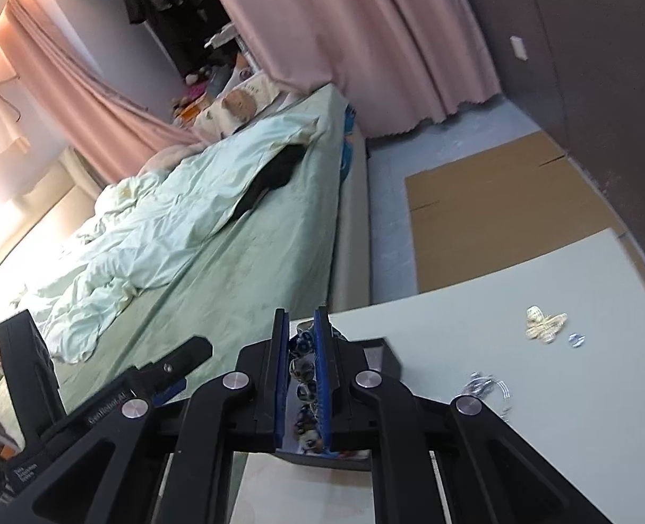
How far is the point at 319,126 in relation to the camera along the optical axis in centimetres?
103.7

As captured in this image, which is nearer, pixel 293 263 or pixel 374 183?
pixel 293 263

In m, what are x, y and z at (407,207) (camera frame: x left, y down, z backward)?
(-0.336, -0.207, -1.238)

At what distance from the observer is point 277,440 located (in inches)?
2.61

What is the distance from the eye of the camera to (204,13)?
1869 mm

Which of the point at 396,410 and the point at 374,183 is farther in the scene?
the point at 374,183

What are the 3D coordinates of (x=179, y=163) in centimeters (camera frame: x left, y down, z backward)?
(74.4, -50.8, -152.9)

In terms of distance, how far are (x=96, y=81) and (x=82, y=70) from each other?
0.141 meters

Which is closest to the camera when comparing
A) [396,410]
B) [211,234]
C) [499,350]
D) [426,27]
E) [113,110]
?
[396,410]

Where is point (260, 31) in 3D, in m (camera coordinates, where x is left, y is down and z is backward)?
(0.265, -1.035, -1.188)

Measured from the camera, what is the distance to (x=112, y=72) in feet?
5.107

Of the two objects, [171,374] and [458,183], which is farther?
[458,183]

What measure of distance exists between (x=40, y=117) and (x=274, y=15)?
6.606 ft

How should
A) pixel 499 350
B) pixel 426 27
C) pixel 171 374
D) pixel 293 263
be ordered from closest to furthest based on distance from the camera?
pixel 171 374
pixel 499 350
pixel 293 263
pixel 426 27

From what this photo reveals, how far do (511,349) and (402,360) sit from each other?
11.5 centimetres

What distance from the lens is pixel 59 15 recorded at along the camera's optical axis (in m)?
1.133

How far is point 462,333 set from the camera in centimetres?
30.9

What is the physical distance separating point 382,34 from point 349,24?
0.166 meters

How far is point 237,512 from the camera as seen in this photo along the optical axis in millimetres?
266

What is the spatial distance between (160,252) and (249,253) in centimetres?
29.1

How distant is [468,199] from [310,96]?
853 mm

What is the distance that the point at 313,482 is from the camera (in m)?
0.268

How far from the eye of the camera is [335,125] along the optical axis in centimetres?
112.0
